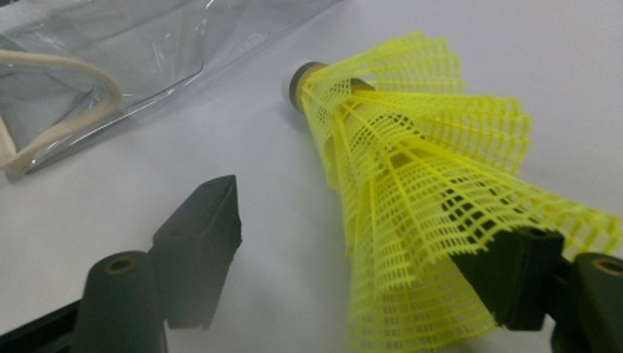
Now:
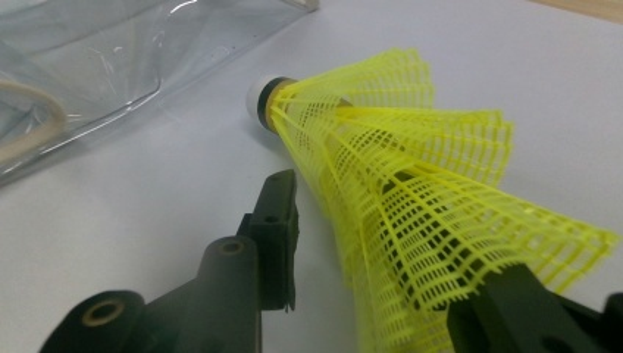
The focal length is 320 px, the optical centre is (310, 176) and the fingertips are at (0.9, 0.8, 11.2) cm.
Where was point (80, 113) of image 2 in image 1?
[132, 93]
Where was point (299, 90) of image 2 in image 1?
[326, 73]
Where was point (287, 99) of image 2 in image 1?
[316, 79]
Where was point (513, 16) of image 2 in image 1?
out of view
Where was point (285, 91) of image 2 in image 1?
[316, 74]
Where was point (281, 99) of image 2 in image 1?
[311, 80]
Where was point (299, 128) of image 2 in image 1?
[321, 105]
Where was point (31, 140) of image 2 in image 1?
[92, 116]
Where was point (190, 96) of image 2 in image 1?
[228, 78]
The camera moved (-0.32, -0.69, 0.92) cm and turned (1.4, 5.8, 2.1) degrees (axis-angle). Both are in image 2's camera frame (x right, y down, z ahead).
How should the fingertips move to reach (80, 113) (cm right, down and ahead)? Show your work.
Match in image 1: (132, 93)
Lens distortion: small
Corrected for the turn = (132, 93) rotated by (-1.4, -5.8, -2.1) degrees = (85, 104)
Shift in y = 104 - 113 = -9 px, too small to triangulate
Depth ≈ 16.1 cm
Right of the camera = (x - centre x) × depth / focal length = (80 - 310) × 16.1 / 320 = -11.6 cm
Down from the camera = (y - centre y) × depth / focal length = (113 - 176) × 16.1 / 320 = -3.2 cm
From the fingertips = (right, down, depth) - fingertips = (-11.6, -3.2, 16.1) - (0.9, 0.8, 11.2) = (-12.5, -4.0, 4.9) cm
Between the fingers? no
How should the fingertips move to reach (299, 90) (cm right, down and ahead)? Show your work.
Match in image 1: (326, 73)
Lens distortion: small
Corrected for the turn = (326, 73) rotated by (-1.4, -5.8, -2.1) degrees = (290, 82)
Shift in x = 290 - 299 = -9 px, too small to triangulate
Depth ≈ 12.4 cm
Right of the camera = (x - centre x) × depth / focal length = (299 - 310) × 12.4 / 320 = -0.4 cm
Down from the camera = (y - centre y) × depth / focal length = (90 - 176) × 12.4 / 320 = -3.3 cm
From the fingertips = (right, down, depth) - fingertips = (-0.4, -3.3, 12.4) - (0.9, 0.8, 11.2) = (-1.3, -4.1, 1.2) cm
Between the fingers? no
